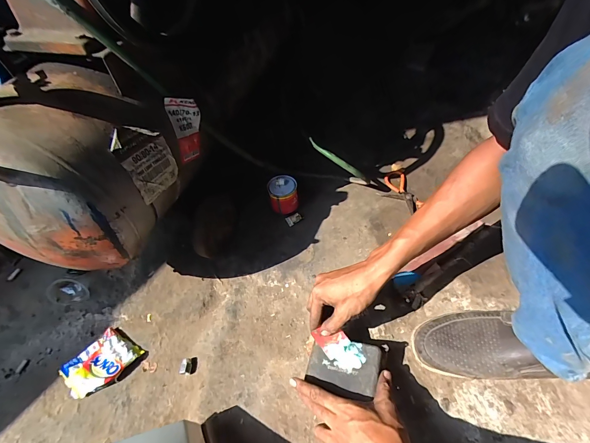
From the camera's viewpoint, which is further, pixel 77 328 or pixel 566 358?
pixel 77 328

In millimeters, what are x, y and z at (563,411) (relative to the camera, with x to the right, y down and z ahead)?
(397, 280, 441)

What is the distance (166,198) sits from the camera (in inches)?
20.47

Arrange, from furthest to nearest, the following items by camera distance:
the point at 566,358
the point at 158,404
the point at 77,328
the point at 77,328 → the point at 158,404 → the point at 566,358

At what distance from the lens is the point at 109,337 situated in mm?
599

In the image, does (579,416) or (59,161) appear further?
(579,416)

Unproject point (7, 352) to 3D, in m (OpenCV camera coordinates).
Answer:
(-0.564, 0.257, 0.587)

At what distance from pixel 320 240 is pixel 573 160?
519 millimetres

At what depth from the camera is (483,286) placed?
0.58 m

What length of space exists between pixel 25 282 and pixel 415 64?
1558mm

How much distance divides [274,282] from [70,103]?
458mm

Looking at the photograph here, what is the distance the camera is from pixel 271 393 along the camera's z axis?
0.51 metres

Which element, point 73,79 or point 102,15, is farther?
point 73,79

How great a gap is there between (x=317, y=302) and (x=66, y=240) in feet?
1.19

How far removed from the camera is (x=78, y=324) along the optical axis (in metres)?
0.62

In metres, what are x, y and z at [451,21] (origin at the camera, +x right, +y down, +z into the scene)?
(0.655, -0.839, 1.252)

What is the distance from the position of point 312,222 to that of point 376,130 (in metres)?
0.85

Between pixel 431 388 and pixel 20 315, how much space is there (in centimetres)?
81.4

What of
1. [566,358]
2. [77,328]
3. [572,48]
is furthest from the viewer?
[77,328]

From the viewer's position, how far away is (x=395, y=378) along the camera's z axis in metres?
0.49

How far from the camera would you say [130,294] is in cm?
66.9

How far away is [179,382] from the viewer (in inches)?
21.65

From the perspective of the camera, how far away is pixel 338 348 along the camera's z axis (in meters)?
0.49
